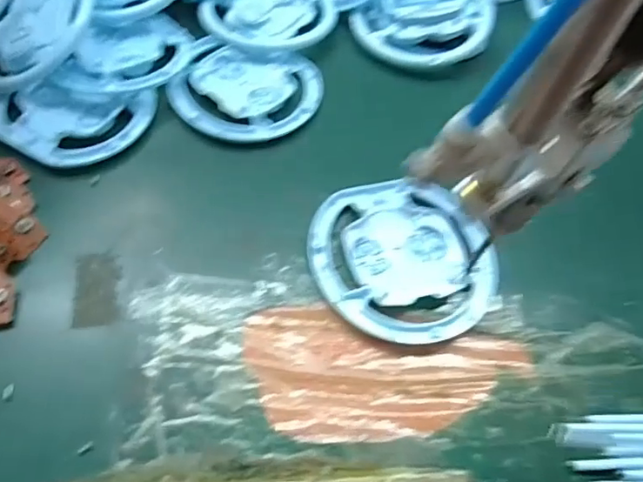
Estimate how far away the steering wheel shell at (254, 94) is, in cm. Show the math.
Edge pixels: (165, 88), (320, 105)
True size ≈ 11.2 cm
Size in pixels = √((320 - 165)² + (105 - 88)²) = 156 px
Focal length ≈ 540 px
Depth = focal length · true size / size in pixels = 540 · 11.2 / 156 = 38.8 cm
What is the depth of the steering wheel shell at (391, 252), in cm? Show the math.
Edge pixels: (307, 261), (498, 261)
True size ≈ 11.2 cm
Size in pixels = 498 - 307 = 191 px
Depth = focal length · true size / size in pixels = 540 · 11.2 / 191 = 31.7 cm
